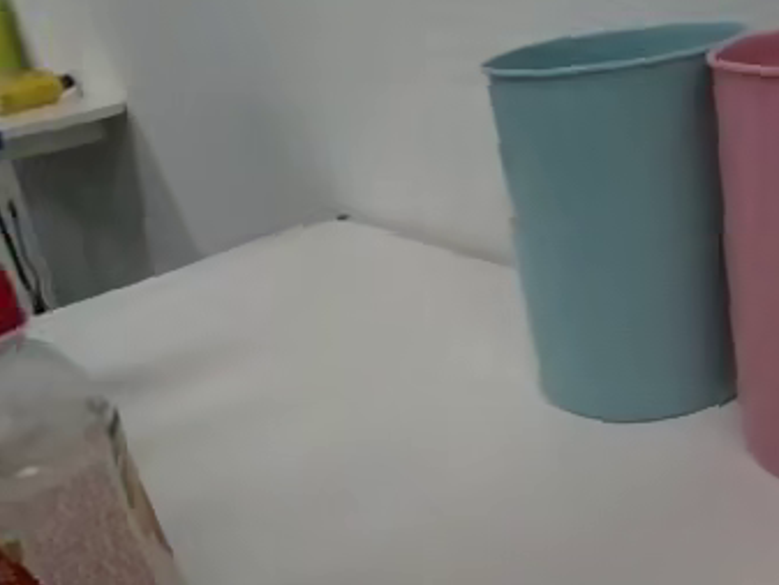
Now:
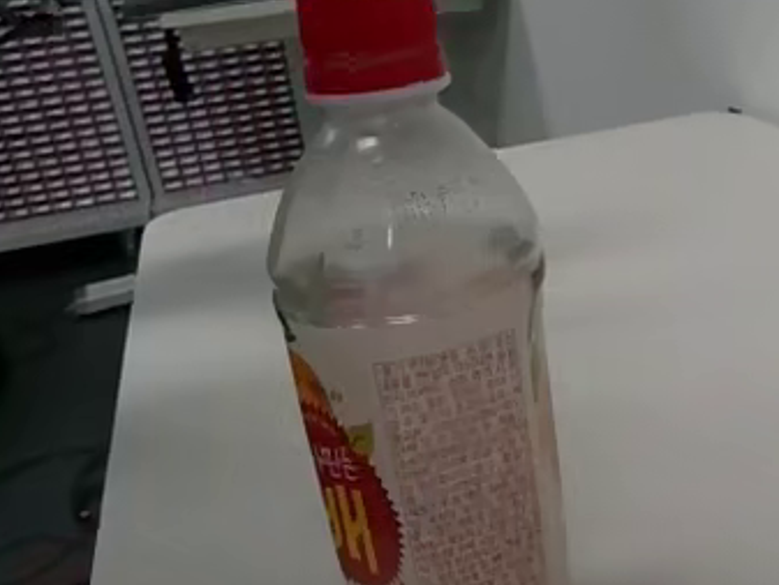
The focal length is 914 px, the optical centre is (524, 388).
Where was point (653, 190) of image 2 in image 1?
[269, 304]
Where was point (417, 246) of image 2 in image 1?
[26, 426]
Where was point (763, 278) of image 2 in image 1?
[353, 368]
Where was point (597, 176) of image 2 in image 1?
[222, 298]
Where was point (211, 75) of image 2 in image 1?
out of view
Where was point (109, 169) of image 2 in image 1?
out of view
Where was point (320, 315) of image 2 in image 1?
out of view
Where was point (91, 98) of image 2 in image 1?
out of view
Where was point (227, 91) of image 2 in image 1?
out of view
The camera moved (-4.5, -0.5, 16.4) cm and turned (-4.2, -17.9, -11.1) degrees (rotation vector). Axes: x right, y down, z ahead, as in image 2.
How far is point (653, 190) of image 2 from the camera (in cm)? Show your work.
Same point in image 1: (269, 304)
Lens distortion: small
Corrected for the turn = (269, 304) rotated by (4.2, 17.9, 11.1) degrees = (585, 220)
Parallax in x = 585 - 653 = -68 px
Pixels from centre = 585 - 524 = 61 px
Depth = (focal length * move right - pixels from centre * move ahead) / parallax = (914 * (-4.5) - 61 * 16.4) / (-68) = (-4113 - 1000.4) / (-68) = -5113.4 / (-68) = 75.2 cm
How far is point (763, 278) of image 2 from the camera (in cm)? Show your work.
Same point in image 1: (353, 368)
Lens distortion: small
Corrected for the turn = (353, 368) rotated by (4.2, 17.9, 11.1) degrees = (653, 296)
Parallax in x = 653 - 763 = -110 px
Pixels from centre = 653 - 524 = 129 px
Depth = (focal length * move right - pixels from centre * move ahead) / parallax = (914 * (-4.5) - 129 * 16.4) / (-110) = (-4113 - 2115.6) / (-110) = -6228.6 / (-110) = 56.6 cm
